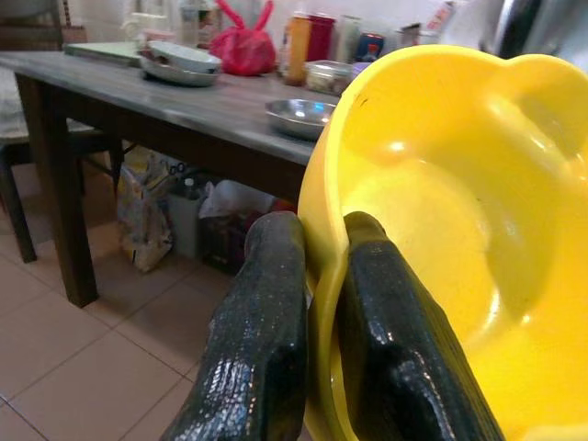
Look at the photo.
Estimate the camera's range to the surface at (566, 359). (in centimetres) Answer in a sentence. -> Its depth is about 12.9 centimeters.
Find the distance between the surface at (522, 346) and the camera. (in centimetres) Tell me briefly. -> Close to 13.6 centimeters.
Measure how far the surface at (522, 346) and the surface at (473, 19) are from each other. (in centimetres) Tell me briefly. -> Looks like 87.2 centimeters.
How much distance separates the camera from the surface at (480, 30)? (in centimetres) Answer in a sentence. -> The camera is 79.7 centimeters from the surface at (480, 30).
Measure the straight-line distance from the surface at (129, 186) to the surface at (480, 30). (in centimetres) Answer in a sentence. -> They're about 102.6 centimeters apart.
